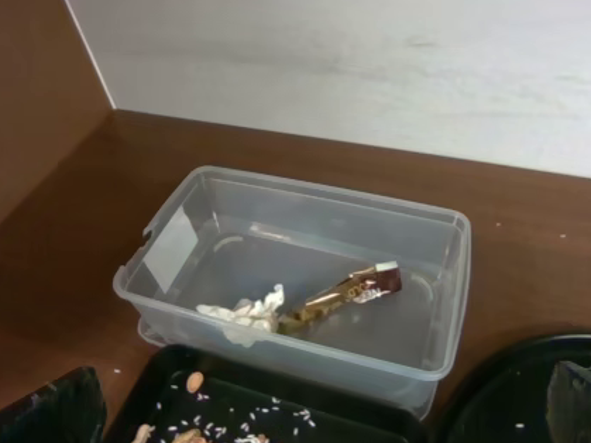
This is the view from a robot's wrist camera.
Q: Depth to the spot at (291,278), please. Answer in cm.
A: 54.3 centimetres
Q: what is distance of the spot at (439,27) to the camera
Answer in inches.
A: 21.5 inches
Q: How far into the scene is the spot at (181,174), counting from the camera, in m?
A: 0.702 metres
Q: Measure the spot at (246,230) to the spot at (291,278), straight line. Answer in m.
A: 0.094 metres
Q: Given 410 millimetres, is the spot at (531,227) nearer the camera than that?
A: no
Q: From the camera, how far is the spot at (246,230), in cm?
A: 59.2 centimetres
